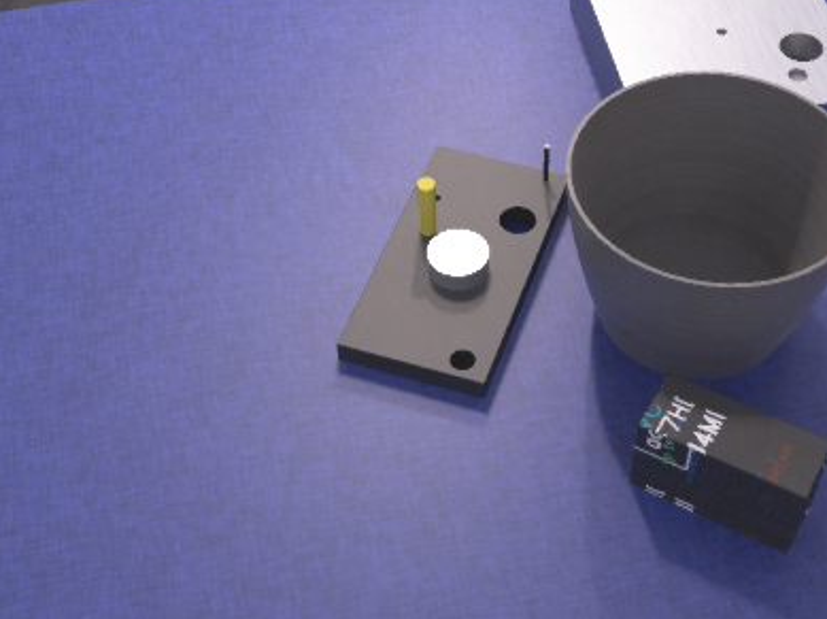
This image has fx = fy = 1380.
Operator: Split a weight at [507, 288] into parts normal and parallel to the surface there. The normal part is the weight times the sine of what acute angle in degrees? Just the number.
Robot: 89
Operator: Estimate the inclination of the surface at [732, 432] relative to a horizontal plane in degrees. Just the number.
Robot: 0
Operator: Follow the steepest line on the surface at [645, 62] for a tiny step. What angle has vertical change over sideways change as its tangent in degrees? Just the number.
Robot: 0
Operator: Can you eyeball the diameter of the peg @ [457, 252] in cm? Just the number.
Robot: 4
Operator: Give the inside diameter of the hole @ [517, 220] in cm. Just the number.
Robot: 3
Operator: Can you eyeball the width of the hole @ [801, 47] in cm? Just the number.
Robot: 3
